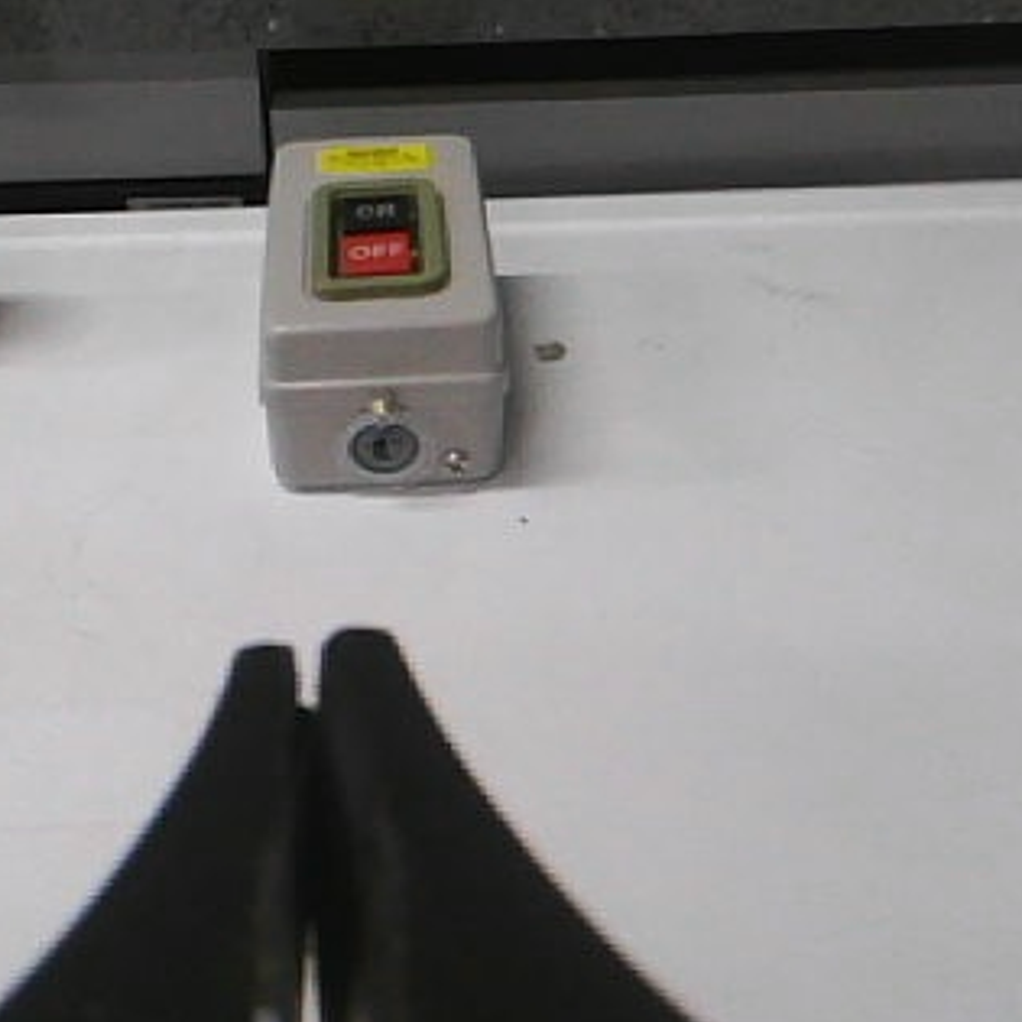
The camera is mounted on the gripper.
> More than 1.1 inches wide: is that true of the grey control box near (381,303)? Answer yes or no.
Yes
